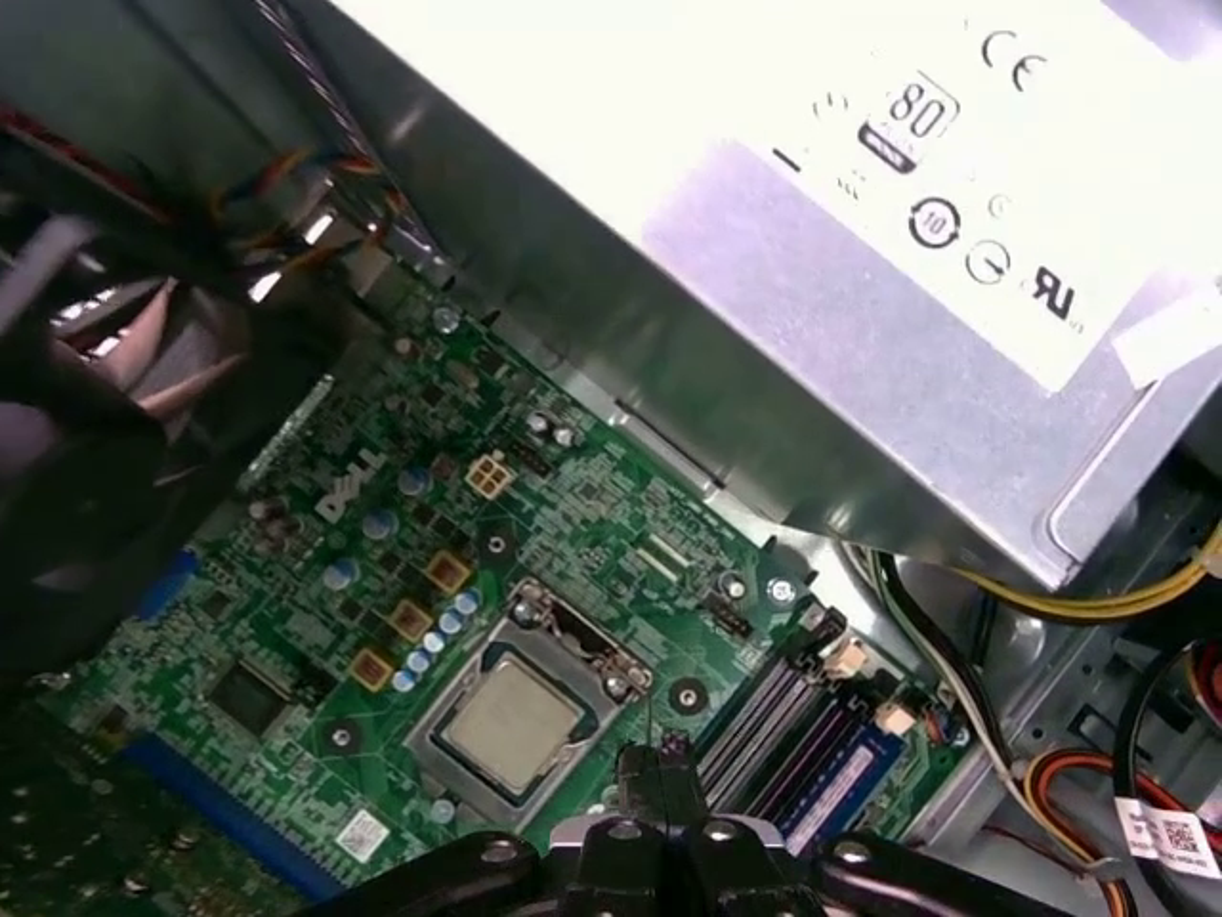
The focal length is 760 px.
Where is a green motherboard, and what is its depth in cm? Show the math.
Pixel: (455, 593)
Opposite edges: (276, 834), (621, 435)
Size in pixels = √((621 − 276)² + (834 − 435)²) = 527 px
True size ≈ 16.2 cm
Distance from the camera = focal length × true size ÷ size in pixels = 760 × 16.2 ÷ 527 = 23.4 cm
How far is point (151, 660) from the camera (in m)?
0.229
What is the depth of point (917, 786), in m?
0.238
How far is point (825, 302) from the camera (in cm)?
9.4
